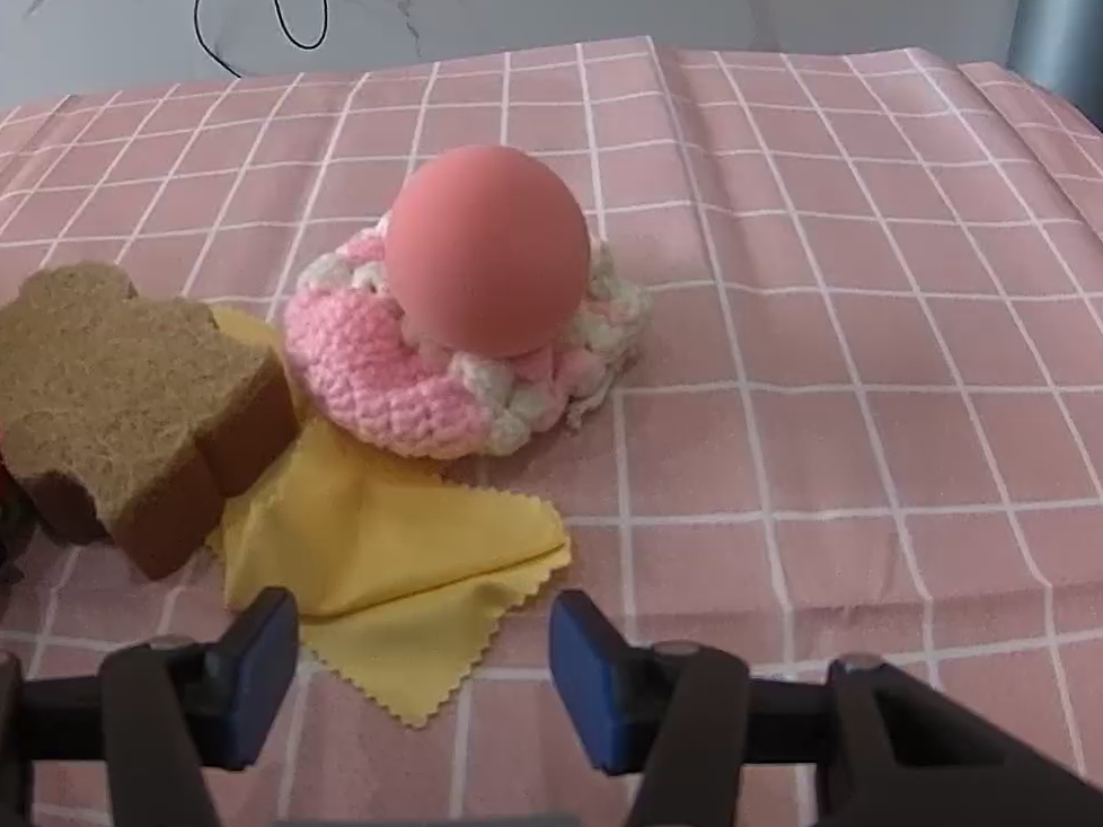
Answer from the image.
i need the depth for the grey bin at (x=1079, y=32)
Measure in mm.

Depth: 864 millimetres.

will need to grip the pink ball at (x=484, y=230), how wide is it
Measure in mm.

Looks like 51 millimetres.

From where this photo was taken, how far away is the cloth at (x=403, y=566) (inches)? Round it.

About 8 inches from the camera.

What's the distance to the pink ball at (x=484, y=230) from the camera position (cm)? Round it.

The depth is 20 centimetres.

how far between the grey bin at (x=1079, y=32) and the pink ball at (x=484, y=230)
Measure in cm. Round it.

Best guess: 125 centimetres.

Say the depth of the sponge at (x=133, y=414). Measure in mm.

Looks like 214 millimetres.

